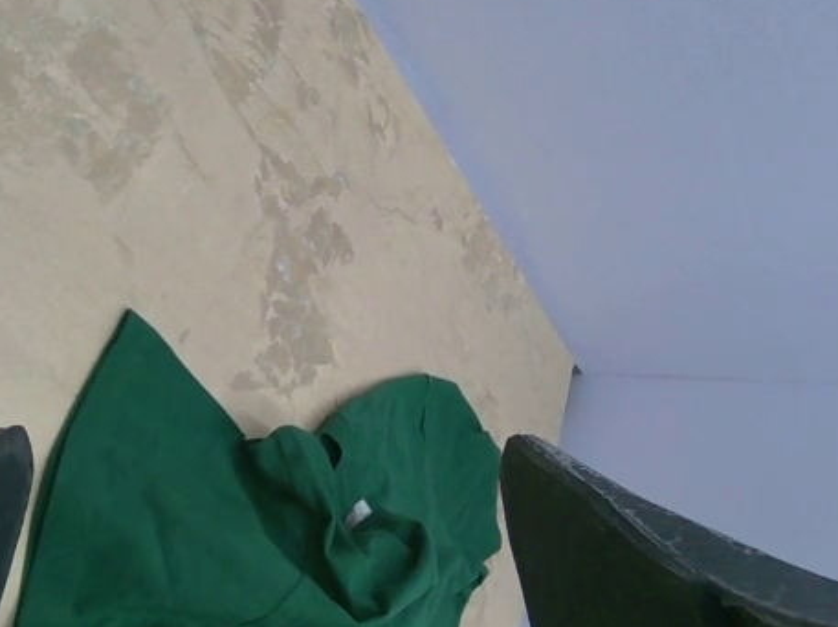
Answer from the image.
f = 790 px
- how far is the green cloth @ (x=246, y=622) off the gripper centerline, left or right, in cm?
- 2.3 centimetres left
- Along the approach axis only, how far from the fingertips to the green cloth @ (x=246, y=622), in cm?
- 7.9 centimetres
